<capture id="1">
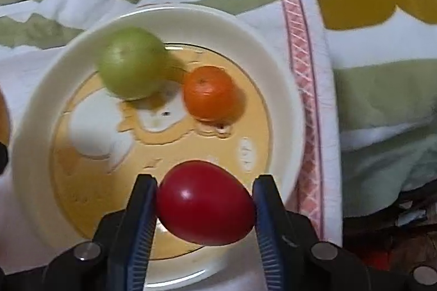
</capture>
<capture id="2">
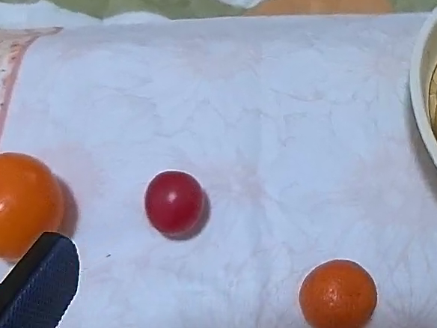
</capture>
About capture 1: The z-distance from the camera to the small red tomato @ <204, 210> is 4 in.
